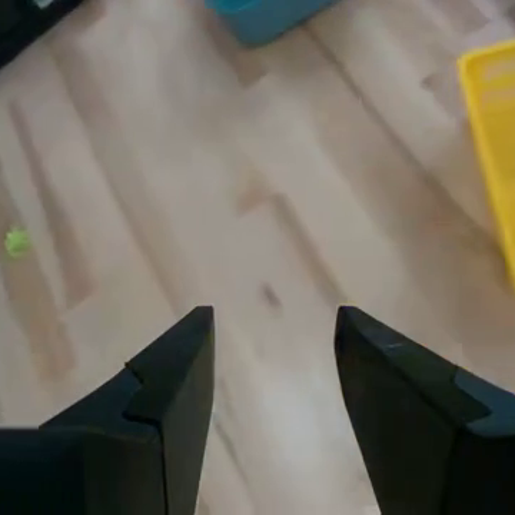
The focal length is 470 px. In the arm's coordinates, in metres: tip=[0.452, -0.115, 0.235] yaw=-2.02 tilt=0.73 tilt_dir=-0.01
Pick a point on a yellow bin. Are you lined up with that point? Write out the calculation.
Yellow bin: pixel (502, 215)
Going straight down, the gripper lands at: (381, 375)
Gap right in the picture: about 0.078 m
Gap up in the picture: about 0.084 m
Picture right, in the arm's axes = (cos(yaw), sin(yaw)) = (cos(-2.02), sin(-2.02)) = (-0.434, -0.901)
Picture up, in the arm's axes = (-sin(yaw), cos(yaw)) = (0.901, -0.434)
Move = gap right * picture right + gap up * picture up = 0.078 * (-0.434, -0.901) + 0.084 * (0.901, -0.434) = (0.042, -0.107) m
Goal = tip + move = (0.452, -0.115) + (0.042, -0.107) = (0.494, -0.222) m
Length of the move = sqrt(0.042^2 + (-0.107)^2) = 0.115 m
Lined up (within 0.02 m)? 0.115 >= 0.02, so no
